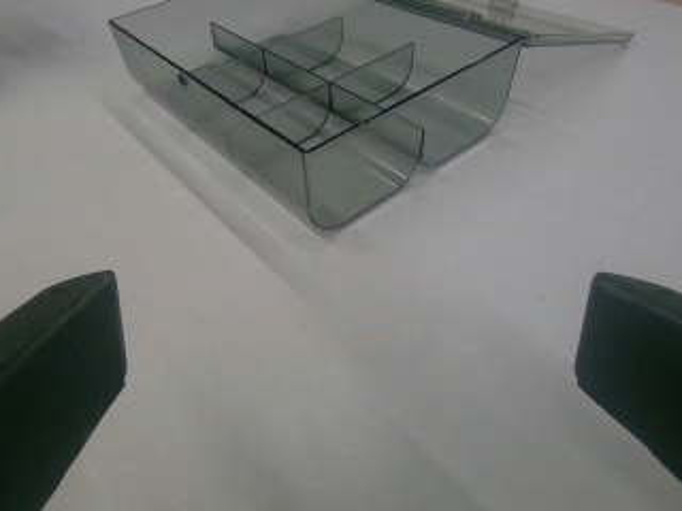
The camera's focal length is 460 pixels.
From the lens, the surface at [395, 414] is about 14.0 cm away.
From the lens, the surface at [222, 77] is about 28.4 cm away.
From the lens, the surface at [448, 99] is about 19.4 cm away.
From the lens, the surface at [472, 465] is about 13.0 cm away.
From the lens, the surface at [150, 326] is about 16.2 cm away.
From the lens, the surface at [124, 79] is about 29.6 cm away.
The depth of the surface at [280, 216] is 20.1 cm.
The actual distance between the surface at [395, 414] and the surface at [280, 216] is close to 9.8 cm.
